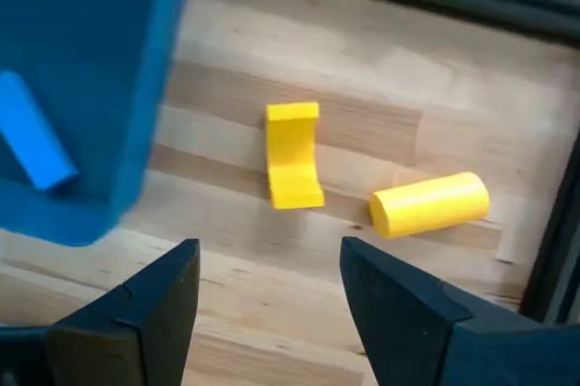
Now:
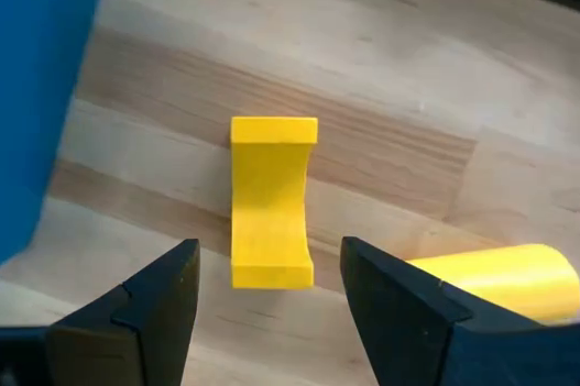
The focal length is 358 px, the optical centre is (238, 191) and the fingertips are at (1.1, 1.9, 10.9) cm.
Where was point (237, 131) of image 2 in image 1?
[272, 113]
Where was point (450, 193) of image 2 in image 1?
[409, 146]
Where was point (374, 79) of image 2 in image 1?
[353, 78]
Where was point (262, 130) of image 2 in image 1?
[287, 111]
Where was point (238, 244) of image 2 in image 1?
[274, 184]
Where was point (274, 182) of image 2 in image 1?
[295, 145]
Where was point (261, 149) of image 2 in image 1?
[285, 124]
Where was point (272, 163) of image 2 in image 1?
[292, 133]
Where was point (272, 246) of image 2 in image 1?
[296, 184]
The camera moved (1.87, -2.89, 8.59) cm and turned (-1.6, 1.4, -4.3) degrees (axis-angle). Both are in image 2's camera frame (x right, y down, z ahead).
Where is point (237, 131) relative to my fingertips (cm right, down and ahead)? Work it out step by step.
In image 1: (272, 113)
Lens distortion: small
With the camera's turn undone = (272, 113) rotated by (1.6, -1.4, 4.3) degrees = (270, 105)
Shift in x = 270 − 237 = 33 px
Pixels from centre = 270 − 238 = 32 px
Depth = (focal length × move right − pixels from centre × move ahead) ÷ shift = (358 × 1.87 − 32 × 8.59) ÷ 33 = (669.46 − 274.88) ÷ 33 = 394.58 ÷ 33 = 12.0 cm
Right of the camera = (x − centre x) × depth ÷ focal length = (237 − 238) × 12.0 ÷ 358 = 0.0 cm
Down from the camera = (y − centre y) × depth ÷ focal length = (131 − 191) × 12.0 ÷ 358 = -2.0 cm
Offset = (right, down, depth) − fingertips = (0.0, -2.0, 12.0) − (1.1, 1.9, 10.9) = (-1.1, -3.9, 1.1) cm
Is that point where the fingertips would close? no
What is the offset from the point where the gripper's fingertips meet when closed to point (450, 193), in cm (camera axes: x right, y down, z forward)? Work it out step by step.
In image 1: (409, 146)
Lens distortion: small
With the camera's turn undone = (409, 146) rotated by (1.6, -1.4, 4.3) degrees = (402, 149)
Shift in x = 402 − 450 = -48 px
Pixels from centre = 402 − 238 = 164 px
Depth = (focal length × move right − pixels from centre × move ahead) ÷ shift = (358 × 1.87 − 164 × 8.59) ÷ (-48) = (669.46 − 1408.76) ÷ (-48) = -739.3 ÷ (-48) = 15.4 cm
Right of the camera = (x − centre x) × depth ÷ focal length = (450 − 238) × 15.4 ÷ 358 = 9.1 cm
Down from the camera = (y − centre y) × depth ÷ focal length = (193 − 191) × 15.4 ÷ 358 = 0.1 cm
Offset = (right, down, depth) − fingertips = (9.1, 0.1, 15.4) − (1.1, 1.9, 10.9) = (8.0, -1.8, 4.5) cm
Is that point where the fingertips would close? no
